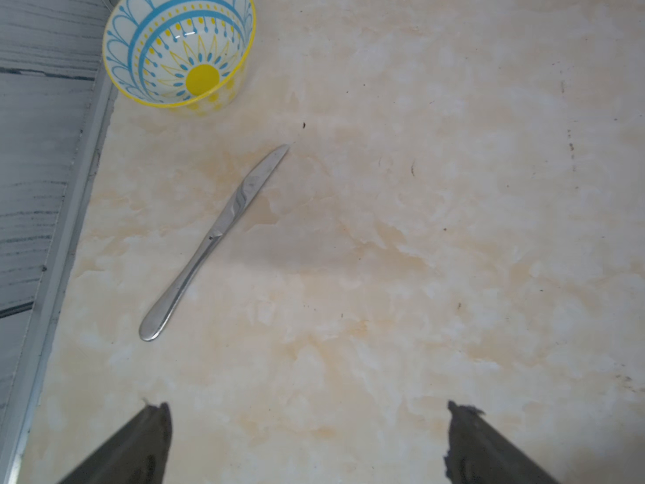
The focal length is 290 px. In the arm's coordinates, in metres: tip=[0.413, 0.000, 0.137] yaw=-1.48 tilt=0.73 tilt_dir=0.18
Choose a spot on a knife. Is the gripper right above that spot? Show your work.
Knife: at (211, 241)
Spot straight below the gripper: (309, 367)
Offset right in the image ≈ -0.076 m
Offset up in the image ≈ 0.088 m
Image right, in the arm's axes = (cos(yaw), sin(yaw)) = (cos(-1.48), sin(-1.48)) = (0.091, -0.996)
Image up, in the arm's axes = (-sin(yaw), cos(yaw)) = (0.996, 0.091)
Move = offset right × image right + offset up × image up = -0.076 × (0.091, -0.996) + 0.088 × (0.996, 0.091) = (0.081, 0.084) m
Target = tip + move = (0.413, 0.000) + (0.081, 0.084) = (0.494, 0.084) m
Distance to move = √(0.081² + 0.084²) = 0.117 m
Lined up (within 0.02 m)? 0.117 ≥ 0.02, so no
